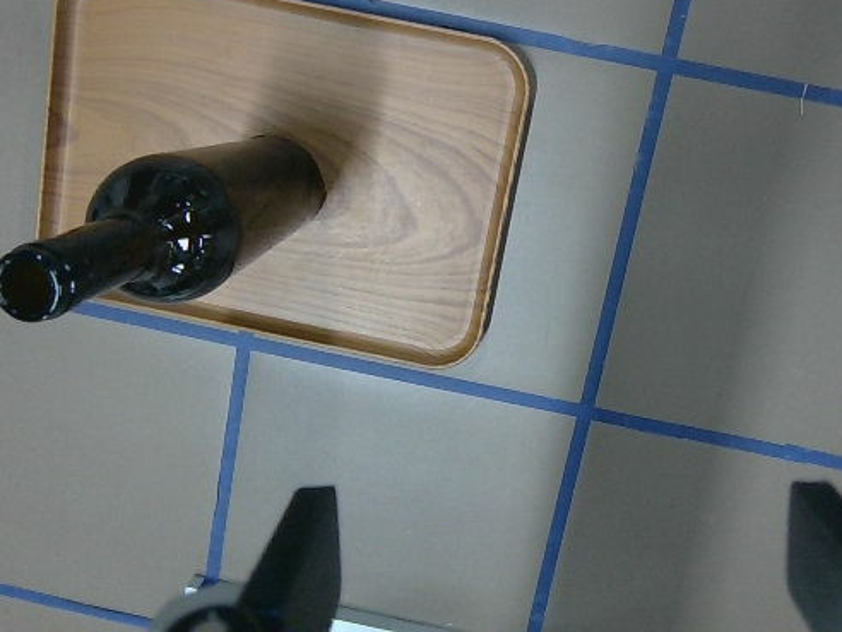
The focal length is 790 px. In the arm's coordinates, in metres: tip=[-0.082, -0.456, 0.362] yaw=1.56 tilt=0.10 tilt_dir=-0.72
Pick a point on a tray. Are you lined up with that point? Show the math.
Tray: pixel (411, 113)
Where the gripper would land: (554, 208)
Error right in the picture ≈ -0.093 m
Error up in the picture ≈ 0.062 m
Picture right, in the arm's axes = (cos(yaw), sin(yaw)) = (cos(1.56), sin(1.56)) = (0.011, 1.000)
Picture up, in the arm's axes = (-sin(yaw), cos(yaw)) = (-1.000, 0.011)
Move = error right × picture right + error up × picture up = -0.093 × (0.011, 1.000) + 0.062 × (-1.000, 0.011) = (-0.063, -0.092) m
Goal = tip + move = (-0.082, -0.456) + (-0.063, -0.092) = (-0.145, -0.548) m
Length of the move = √((-0.063)² + (-0.092)²) = 0.112 m
Lined up (within 0.02 m)? 0.112 ≥ 0.02, so no
